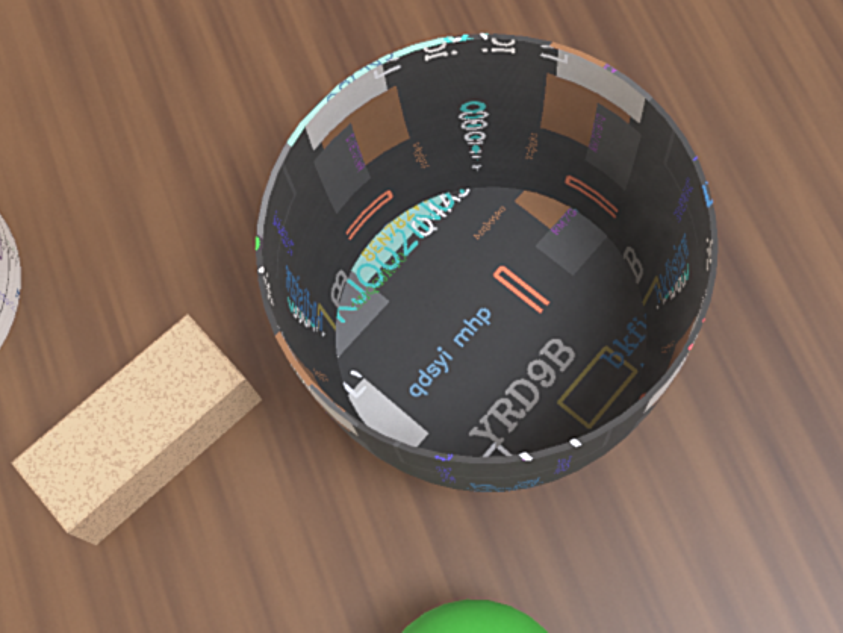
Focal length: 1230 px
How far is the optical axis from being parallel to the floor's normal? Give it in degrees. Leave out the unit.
19
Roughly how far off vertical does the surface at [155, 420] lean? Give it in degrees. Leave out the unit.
90
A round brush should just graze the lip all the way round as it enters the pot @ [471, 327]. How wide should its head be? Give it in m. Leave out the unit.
0.121
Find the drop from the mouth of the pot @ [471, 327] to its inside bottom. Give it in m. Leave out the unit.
0.084
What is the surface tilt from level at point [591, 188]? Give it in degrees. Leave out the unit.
79
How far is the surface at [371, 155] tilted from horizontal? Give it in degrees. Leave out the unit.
85
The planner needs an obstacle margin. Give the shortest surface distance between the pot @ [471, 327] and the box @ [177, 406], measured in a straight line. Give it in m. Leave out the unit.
0.021
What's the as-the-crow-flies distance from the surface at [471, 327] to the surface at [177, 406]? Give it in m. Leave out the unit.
0.099
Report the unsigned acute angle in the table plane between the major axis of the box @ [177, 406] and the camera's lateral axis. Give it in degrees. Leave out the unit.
42
